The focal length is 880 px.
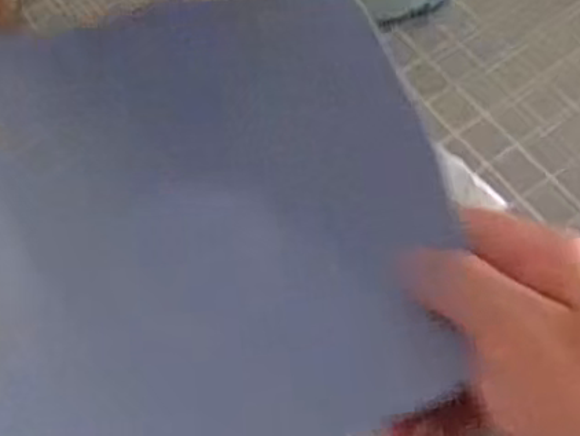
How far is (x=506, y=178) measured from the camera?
0.85 m

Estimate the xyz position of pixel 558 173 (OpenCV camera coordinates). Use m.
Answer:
(0.264, -0.043, 0.845)

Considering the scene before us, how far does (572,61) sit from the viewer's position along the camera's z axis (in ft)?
3.02

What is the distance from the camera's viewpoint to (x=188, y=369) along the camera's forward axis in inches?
18.57

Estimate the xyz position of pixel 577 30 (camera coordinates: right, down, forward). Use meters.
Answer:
(0.321, -0.207, 0.940)

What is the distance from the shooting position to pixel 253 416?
1.567 ft

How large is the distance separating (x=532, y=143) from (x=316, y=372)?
18.41 inches

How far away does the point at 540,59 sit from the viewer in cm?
92.6

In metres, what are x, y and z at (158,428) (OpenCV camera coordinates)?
(-0.063, 0.103, 0.459)

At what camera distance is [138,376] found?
45.9 centimetres

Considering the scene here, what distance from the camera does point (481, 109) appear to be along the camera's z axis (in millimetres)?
897

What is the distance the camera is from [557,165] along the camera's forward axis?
0.85m

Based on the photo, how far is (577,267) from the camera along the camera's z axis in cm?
26.9
